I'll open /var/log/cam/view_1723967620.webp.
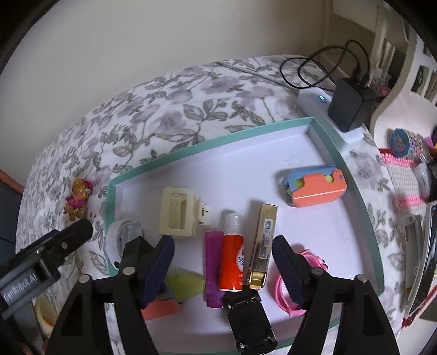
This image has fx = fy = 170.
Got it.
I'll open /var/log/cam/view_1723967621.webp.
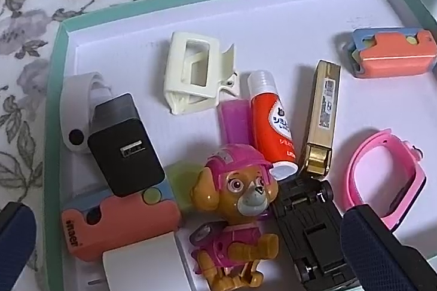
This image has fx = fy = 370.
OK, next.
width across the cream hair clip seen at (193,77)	47 mm
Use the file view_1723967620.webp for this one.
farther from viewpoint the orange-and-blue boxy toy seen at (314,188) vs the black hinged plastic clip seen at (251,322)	The orange-and-blue boxy toy
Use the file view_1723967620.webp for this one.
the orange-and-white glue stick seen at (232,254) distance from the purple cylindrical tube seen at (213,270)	30 mm
